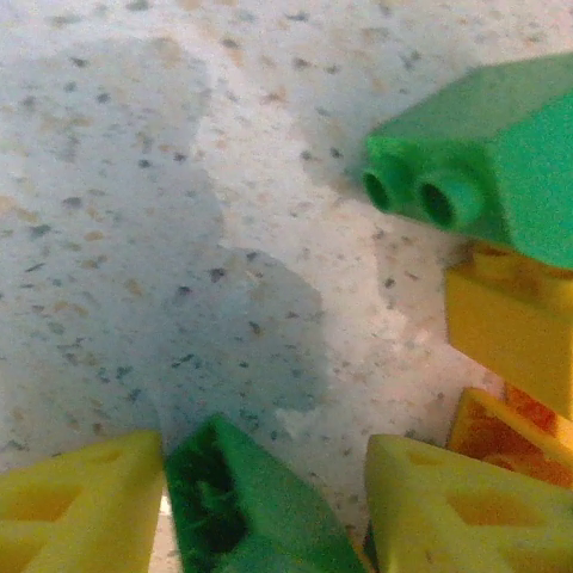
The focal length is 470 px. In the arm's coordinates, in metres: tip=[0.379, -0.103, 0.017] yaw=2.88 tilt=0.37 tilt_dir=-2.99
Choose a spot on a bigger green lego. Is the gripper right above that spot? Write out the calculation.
Bigger green lego: at (521, 155)
Where the gripper would land: (264, 456)
Offset right in the image ~ 0.026 m
Offset up in the image ~ 0.059 m
Image right, in the arm's axes = (cos(yaw), sin(yaw)) = (cos(2.88), sin(2.88)) = (-0.966, 0.259)
Image up, in the arm's axes = (-sin(yaw), cos(yaw)) = (-0.259, -0.966)
Move = offset right * image right + offset up * image up = 0.026 * (-0.966, 0.259) + 0.059 * (-0.259, -0.966) = (-0.040, -0.050) m
New position = tip + move = (0.379, -0.103) + (-0.040, -0.050) = (0.339, -0.153) m
Length of the move = sqrt((-0.040)**2 + (-0.050)**2) = 0.064 m
Lined up (within 0.02 m)? 0.064 >= 0.02, so no
